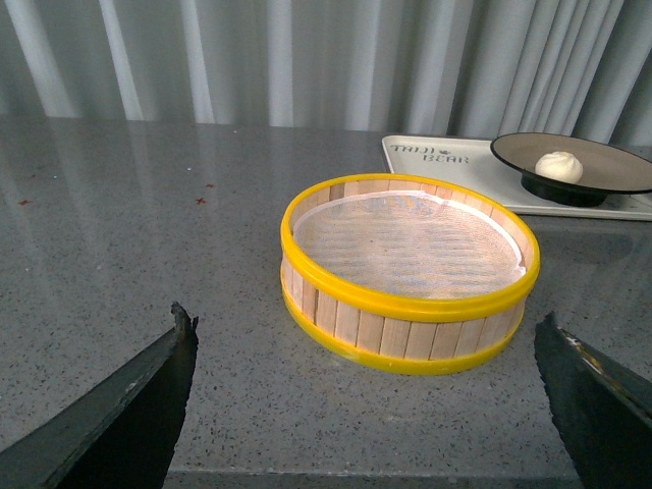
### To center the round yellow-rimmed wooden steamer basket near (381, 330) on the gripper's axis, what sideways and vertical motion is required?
right by 30 millimeters, down by 118 millimeters

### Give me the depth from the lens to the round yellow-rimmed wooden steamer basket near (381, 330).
280 millimeters

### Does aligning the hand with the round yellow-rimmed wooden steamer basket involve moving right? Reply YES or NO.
YES

